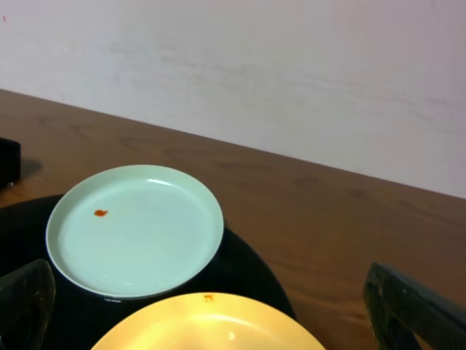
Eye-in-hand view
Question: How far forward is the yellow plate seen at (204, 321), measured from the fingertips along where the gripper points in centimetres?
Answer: Approx. 11.5 centimeters

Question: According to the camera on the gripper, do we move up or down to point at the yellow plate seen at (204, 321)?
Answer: Down

